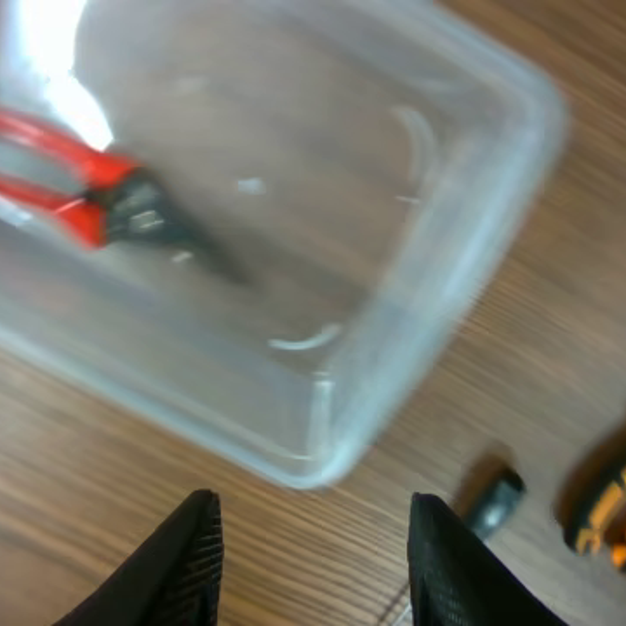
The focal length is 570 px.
Input: Vertical offset of the container seen at x=346, y=131 w.r.t. gripper axis, tool frame. Report lengths in centimeters. Answer in JSON. Positive means up.
Output: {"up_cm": 3.5}
Input: How far is the red-handled pliers seen at x=122, y=211 from where the fingertips are? Report lengths in centimeters. Answer in JSON.
Output: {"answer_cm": 24.7}
Input: Say how far the tool tip is from the screwdriver seen at x=498, y=498. Report lengths in centimeters. Answer in JSON.
Output: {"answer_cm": 26.0}
Input: The container seen at x=346, y=131 — depth? Report lengths in centimeters. Answer in JSON.
Output: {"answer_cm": 29.3}
